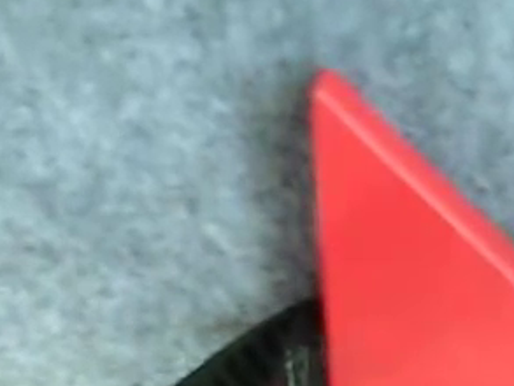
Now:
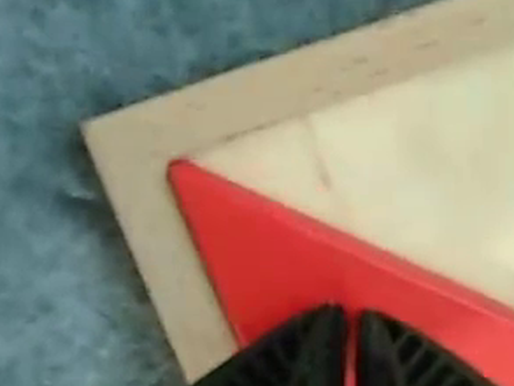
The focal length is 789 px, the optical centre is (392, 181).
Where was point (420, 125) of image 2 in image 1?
out of view
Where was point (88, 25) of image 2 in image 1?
out of view
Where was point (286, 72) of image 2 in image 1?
out of view
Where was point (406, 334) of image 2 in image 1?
on the gripper
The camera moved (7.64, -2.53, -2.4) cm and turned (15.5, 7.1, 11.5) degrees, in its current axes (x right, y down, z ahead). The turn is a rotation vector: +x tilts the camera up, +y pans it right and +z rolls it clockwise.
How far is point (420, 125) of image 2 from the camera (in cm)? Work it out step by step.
Match in image 1: out of view, so can't triangulate
Depth by eye ≈ 12.4 cm
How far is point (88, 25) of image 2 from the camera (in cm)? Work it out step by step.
Match in image 1: out of view, so can't triangulate
Depth by eye ≈ 11.6 cm
